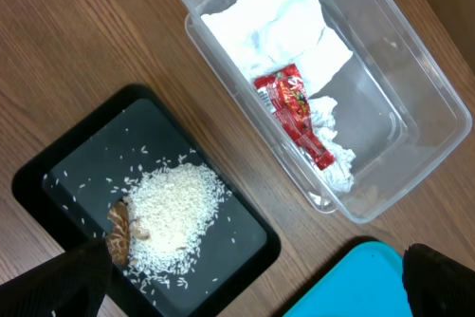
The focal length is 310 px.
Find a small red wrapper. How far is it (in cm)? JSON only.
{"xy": [280, 87], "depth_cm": 37.9}
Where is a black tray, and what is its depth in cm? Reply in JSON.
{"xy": [97, 152], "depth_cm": 37.4}
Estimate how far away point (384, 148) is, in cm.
43.6
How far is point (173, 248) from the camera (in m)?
0.384
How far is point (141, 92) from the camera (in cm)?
38.5
